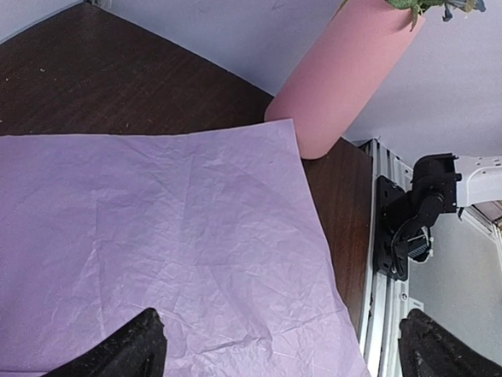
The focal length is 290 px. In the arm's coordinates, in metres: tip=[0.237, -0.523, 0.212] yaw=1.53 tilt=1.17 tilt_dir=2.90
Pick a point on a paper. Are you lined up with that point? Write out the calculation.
Paper: pixel (195, 227)
Going straight down, the gripper lands at: (193, 356)
Offset right in the picture ~ -0.017 m
Offset up in the picture ~ 0.135 m
Picture right, in the arm's axes = (cos(yaw), sin(yaw)) = (cos(1.53), sin(1.53)) = (0.041, 0.999)
Picture up, in the arm's axes = (-sin(yaw), cos(yaw)) = (-0.999, 0.041)
Move = offset right * picture right + offset up * picture up = -0.017 * (0.041, 0.999) + 0.135 * (-0.999, 0.041) = (-0.136, -0.011) m
Goal = tip + move = (0.237, -0.523) + (-0.136, -0.011) = (0.101, -0.534) m
Distance to move = sqrt((-0.136)**2 + (-0.011)**2) = 0.136 m
Lined up (within 0.02 m)? 0.136 >= 0.02, so no
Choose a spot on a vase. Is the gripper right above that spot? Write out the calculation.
Vase: pixel (345, 67)
Going straight down, the gripper lands at: (193, 356)
Offset right in the picture ~ 0.091 m
Offset up in the picture ~ 0.294 m
Picture right, in the arm's axes = (cos(yaw), sin(yaw)) = (cos(1.53), sin(1.53)) = (0.041, 0.999)
Picture up, in the arm's axes = (-sin(yaw), cos(yaw)) = (-0.999, 0.041)
Move = offset right * picture right + offset up * picture up = 0.091 * (0.041, 0.999) + 0.294 * (-0.999, 0.041) = (-0.290, 0.103) m
Goal = tip + move = (0.237, -0.523) + (-0.290, 0.103) = (-0.053, -0.420) m
Distance to move = sqrt((-0.290)**2 + 0.103**2) = 0.308 m
Lined up (within 0.02 m)? 0.308 >= 0.02, so no
